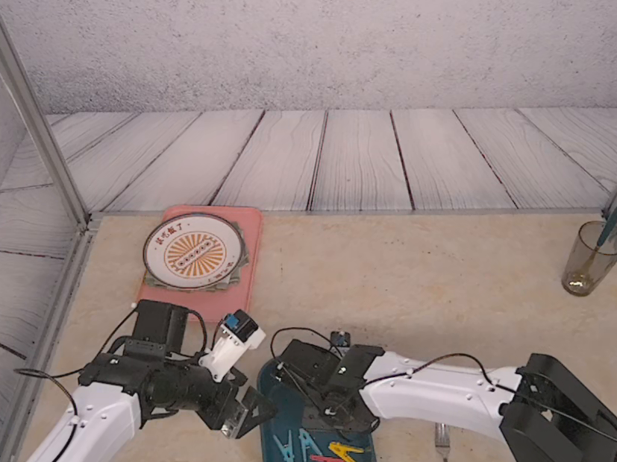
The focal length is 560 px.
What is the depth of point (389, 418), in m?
0.63
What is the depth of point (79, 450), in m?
0.50
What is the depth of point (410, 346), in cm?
102.3
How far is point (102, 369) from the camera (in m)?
0.60
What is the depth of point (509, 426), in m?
0.50
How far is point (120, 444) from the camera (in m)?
0.56
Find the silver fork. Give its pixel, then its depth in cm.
(443, 443), 90.5 cm
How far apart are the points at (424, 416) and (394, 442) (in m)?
0.34
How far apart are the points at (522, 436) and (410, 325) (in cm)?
53.0
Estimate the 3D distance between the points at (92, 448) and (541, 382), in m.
0.43
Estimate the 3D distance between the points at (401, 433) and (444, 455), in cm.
7.4
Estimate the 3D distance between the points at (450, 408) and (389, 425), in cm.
37.2
